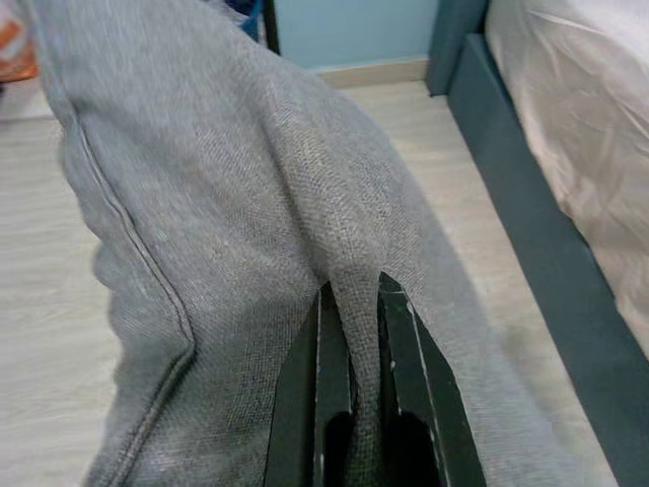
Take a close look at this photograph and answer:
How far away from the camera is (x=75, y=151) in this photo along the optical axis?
0.494ft

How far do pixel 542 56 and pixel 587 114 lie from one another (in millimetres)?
152

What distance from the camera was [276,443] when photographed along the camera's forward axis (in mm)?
63

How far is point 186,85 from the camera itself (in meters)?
0.139

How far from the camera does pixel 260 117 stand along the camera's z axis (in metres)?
0.122

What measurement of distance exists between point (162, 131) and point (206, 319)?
0.214 ft

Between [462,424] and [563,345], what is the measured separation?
2.735 feet

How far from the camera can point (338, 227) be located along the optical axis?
0.310ft

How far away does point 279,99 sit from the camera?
121mm

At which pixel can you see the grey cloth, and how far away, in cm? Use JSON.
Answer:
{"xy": [242, 203], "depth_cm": 12.0}

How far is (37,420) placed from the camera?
0.694m

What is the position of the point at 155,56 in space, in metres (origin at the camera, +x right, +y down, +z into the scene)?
(-0.062, -0.066, 0.146)

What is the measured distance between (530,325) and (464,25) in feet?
2.194

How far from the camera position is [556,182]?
0.705 metres

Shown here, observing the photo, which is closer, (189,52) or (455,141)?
(189,52)

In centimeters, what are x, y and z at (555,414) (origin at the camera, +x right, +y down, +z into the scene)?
(39.8, 30.5, 72.6)

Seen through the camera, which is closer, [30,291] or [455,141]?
[30,291]

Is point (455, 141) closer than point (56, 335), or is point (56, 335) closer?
point (56, 335)
